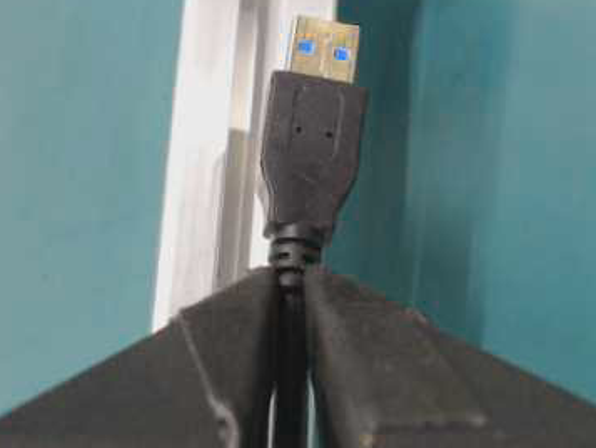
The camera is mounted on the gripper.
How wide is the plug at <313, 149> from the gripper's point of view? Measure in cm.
1.5
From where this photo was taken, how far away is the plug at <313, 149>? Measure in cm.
16.3
